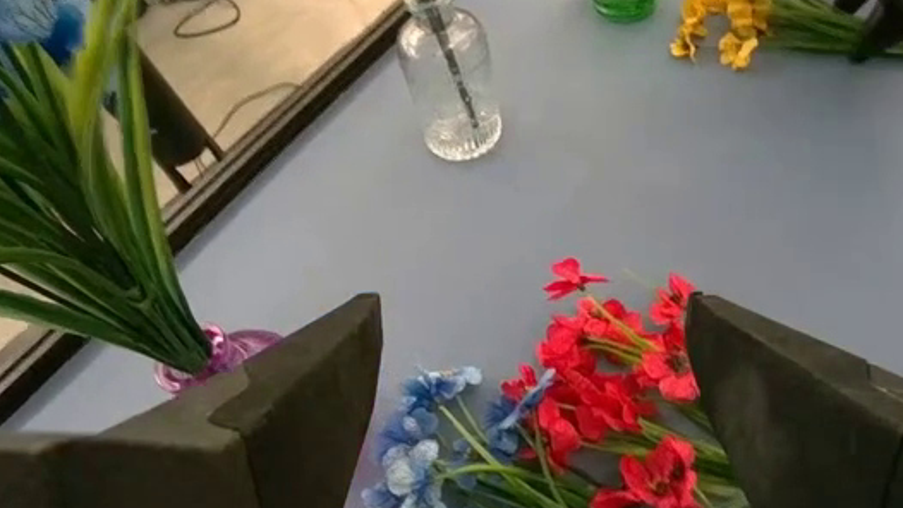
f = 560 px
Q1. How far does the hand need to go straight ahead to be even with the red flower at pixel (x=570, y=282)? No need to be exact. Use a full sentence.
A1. Along where the gripper points, the separation between its tips and the red flower at pixel (x=570, y=282) is 18 cm.

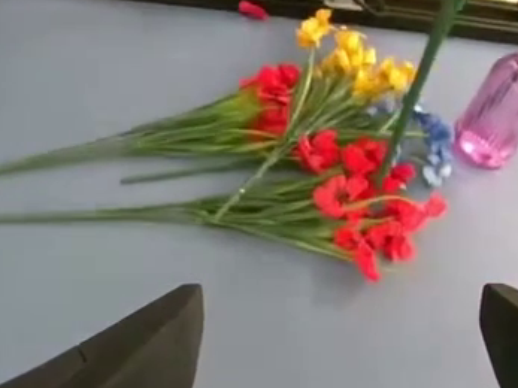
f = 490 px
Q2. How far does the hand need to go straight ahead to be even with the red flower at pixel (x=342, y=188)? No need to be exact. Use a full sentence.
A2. Along where the gripper points, the separation between its tips and the red flower at pixel (x=342, y=188) is 27 cm.

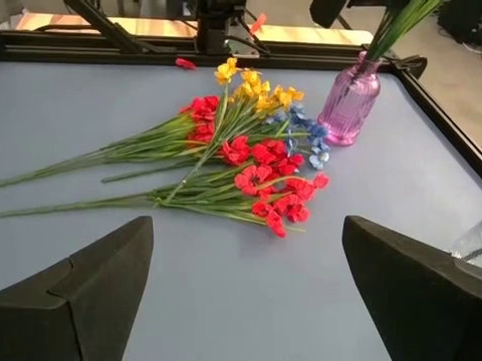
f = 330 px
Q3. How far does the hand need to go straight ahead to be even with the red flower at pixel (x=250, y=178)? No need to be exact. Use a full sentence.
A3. Along where the gripper points, the separation between its tips and the red flower at pixel (x=250, y=178) is 25 cm.

